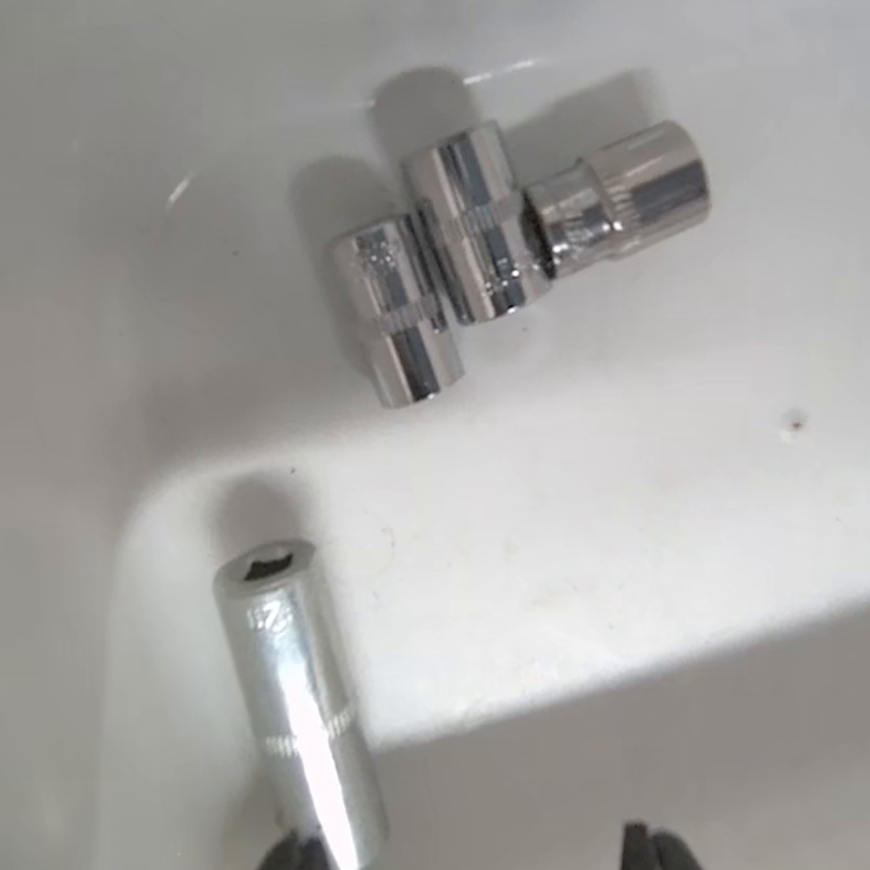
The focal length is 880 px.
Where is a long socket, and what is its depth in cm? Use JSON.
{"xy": [300, 708], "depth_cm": 13.8}
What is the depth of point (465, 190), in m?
0.130
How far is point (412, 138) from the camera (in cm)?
13.5
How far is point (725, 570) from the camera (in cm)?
16.0
